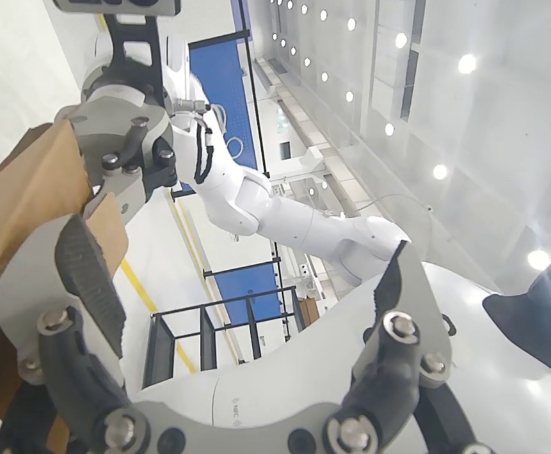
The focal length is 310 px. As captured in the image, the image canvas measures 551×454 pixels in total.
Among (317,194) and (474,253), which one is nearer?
(474,253)

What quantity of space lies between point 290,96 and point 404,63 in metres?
2.729

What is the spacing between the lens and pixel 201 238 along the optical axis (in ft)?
12.762

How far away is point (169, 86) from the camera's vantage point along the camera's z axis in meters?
0.246

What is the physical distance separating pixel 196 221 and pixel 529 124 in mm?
4004

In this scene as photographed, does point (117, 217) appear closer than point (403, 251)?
No

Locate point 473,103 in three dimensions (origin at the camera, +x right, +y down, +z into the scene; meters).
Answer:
(2.546, -1.595, 4.121)

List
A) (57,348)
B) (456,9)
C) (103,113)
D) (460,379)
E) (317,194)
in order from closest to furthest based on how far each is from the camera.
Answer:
(57,348) → (103,113) → (460,379) → (456,9) → (317,194)

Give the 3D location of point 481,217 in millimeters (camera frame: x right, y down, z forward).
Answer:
(2835, -137, 4450)

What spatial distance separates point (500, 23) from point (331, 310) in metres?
4.585

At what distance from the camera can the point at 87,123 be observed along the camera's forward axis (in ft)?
0.579

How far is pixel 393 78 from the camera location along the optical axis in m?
5.217

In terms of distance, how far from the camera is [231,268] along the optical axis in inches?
159.21

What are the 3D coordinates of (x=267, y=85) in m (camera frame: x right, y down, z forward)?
(-0.171, -3.220, 6.952)

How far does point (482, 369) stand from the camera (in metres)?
0.343

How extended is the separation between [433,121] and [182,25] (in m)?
3.881

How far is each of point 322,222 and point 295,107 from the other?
700.3 cm

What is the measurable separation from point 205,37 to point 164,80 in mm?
2783

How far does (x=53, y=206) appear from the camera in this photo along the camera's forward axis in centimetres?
10.8

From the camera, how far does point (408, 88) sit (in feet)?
16.778

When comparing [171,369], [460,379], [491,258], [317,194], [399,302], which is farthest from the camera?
[317,194]

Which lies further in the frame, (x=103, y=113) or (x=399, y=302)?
(x=103, y=113)

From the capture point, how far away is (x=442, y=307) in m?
0.395
